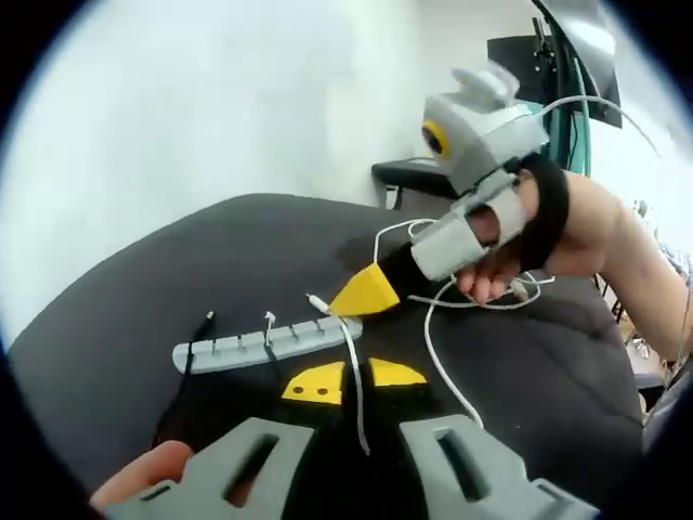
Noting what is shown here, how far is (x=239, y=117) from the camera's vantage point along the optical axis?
0.38 m

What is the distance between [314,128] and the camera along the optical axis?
60.6 centimetres

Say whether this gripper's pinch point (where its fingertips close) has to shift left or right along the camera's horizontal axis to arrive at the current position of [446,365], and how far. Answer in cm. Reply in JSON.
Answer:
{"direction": "right", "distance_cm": 5.9}

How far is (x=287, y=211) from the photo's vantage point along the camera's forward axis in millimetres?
365

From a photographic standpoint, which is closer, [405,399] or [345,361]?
[405,399]

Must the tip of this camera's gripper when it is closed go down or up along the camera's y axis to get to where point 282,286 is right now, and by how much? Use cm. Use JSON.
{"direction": "up", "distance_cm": 2.9}

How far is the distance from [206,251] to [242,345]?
177mm

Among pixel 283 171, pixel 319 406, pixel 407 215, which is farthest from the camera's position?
pixel 283 171

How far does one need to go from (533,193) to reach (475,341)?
10.3cm

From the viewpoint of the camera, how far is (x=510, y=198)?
94 mm

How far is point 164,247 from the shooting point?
9.84 inches

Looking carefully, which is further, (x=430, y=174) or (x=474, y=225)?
(x=430, y=174)

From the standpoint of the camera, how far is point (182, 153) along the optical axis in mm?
304

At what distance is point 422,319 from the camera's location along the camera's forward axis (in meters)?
0.16

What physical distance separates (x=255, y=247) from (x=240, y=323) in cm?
12.4

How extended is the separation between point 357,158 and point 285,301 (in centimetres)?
84.5

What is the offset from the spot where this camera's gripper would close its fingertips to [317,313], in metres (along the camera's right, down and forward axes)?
(-0.023, -0.013, 0.037)

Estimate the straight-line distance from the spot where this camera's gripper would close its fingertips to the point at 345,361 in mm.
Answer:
9

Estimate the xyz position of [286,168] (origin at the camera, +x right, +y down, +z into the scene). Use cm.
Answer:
(-18.0, -25.1, 56.9)

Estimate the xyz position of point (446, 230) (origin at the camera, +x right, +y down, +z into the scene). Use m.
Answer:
(0.047, -0.015, 0.108)

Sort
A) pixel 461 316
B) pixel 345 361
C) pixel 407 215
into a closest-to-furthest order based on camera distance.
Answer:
pixel 345 361, pixel 461 316, pixel 407 215

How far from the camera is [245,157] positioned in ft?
1.45

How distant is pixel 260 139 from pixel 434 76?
1735 millimetres

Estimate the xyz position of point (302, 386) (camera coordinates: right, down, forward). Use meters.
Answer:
(-0.020, 0.050, 0.080)

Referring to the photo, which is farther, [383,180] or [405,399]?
[383,180]

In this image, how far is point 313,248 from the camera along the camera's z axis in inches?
9.83

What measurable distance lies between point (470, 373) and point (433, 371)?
0.078 ft
